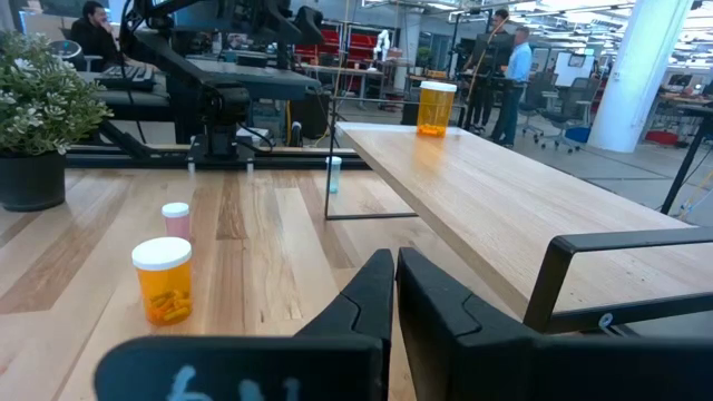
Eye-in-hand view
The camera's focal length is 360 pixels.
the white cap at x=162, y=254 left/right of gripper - left
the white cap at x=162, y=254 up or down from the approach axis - down
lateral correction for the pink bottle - 212 mm left
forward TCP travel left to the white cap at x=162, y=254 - 169 mm
